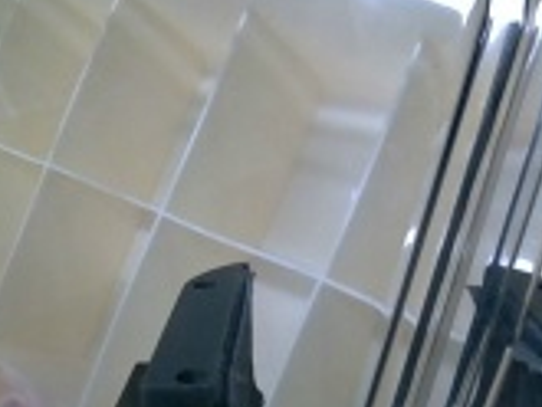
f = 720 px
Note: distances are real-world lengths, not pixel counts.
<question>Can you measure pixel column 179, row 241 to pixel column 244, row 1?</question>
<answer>69 mm</answer>
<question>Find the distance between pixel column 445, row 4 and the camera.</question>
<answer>157 mm</answer>
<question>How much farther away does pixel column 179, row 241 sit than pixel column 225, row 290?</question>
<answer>111 mm</answer>
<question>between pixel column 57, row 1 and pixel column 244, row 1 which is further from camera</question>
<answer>Pixel column 57, row 1</answer>
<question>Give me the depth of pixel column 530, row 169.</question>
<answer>107 mm</answer>
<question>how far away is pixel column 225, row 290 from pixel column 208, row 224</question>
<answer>116 mm</answer>
